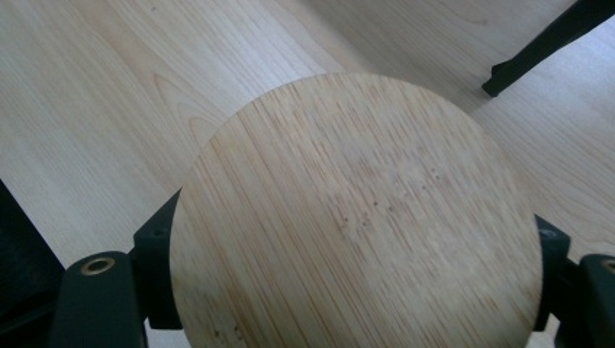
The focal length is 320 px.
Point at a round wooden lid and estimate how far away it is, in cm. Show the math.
Pixel: (356, 237)
Edges: (177, 210), (530, 210)
Apparent size = 530 - 177 = 353 px
True size: about 7.9 cm
Distance from the camera = focal length * true size / apparent size = 320 * 7.9 / 353 = 7.2 cm
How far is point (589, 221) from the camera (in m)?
0.238
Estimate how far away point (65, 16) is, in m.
0.269
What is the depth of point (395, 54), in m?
0.264
